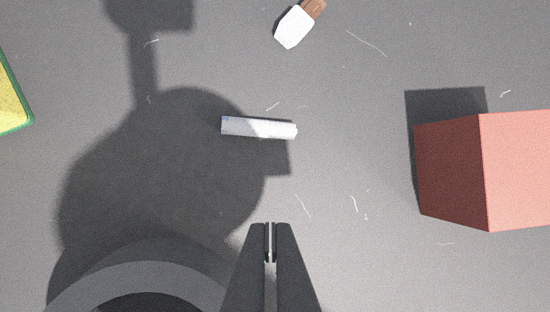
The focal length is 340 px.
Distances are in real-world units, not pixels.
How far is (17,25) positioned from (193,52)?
0.10 m

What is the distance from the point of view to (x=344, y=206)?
21.4cm

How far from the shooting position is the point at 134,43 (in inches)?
7.69

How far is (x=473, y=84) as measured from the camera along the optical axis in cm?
23.0

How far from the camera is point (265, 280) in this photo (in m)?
0.20

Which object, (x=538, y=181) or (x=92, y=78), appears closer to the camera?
(x=538, y=181)

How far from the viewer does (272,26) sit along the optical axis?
8.21 inches

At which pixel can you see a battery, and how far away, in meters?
[258,128], 0.195 meters

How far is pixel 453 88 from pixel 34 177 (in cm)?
26.3

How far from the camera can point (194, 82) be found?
20.0 centimetres

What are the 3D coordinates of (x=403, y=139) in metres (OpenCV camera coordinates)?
(0.084, -0.011, 0.221)

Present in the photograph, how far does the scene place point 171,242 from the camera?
186mm

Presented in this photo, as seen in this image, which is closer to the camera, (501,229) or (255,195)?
(501,229)

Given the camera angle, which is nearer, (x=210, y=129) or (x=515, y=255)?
(x=210, y=129)

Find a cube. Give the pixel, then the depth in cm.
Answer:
[486,169], 16.5 cm

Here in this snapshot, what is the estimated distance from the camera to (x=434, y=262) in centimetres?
22.3

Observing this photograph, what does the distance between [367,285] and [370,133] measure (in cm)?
9.7

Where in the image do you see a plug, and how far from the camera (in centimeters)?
[298, 22], 19.9 centimeters

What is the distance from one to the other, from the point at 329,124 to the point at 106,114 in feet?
0.43

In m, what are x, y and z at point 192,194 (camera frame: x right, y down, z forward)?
(-0.049, 0.023, 0.199)
